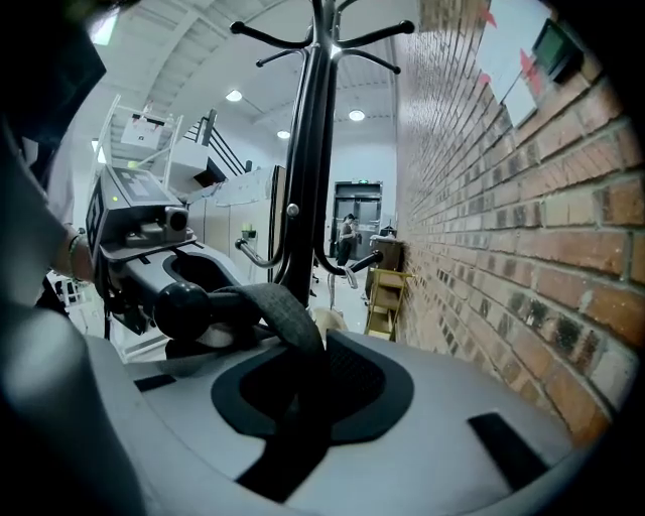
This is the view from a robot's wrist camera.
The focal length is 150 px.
What's the distance from my viewpoint to the point at (441, 258) in cm? Number only.
Answer: 63.3
What's the distance from my viewpoint to the point at (412, 279) in cm? Number only.
Answer: 115.8
What's the distance from my viewpoint to the point at (457, 184) in cm? Number only.
Answer: 48.1
